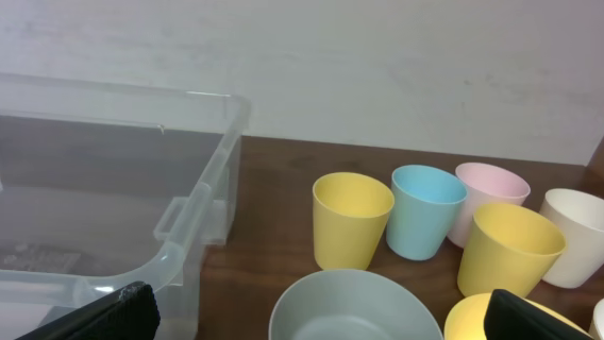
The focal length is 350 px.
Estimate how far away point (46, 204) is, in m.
0.38
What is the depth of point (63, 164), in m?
0.38
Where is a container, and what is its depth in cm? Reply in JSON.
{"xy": [110, 157], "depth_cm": 37.3}
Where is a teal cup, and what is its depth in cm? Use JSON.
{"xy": [429, 202], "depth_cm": 31.5}
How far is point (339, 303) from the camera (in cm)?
28.9
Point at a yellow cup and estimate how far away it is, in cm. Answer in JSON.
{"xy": [353, 198], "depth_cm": 35.0}
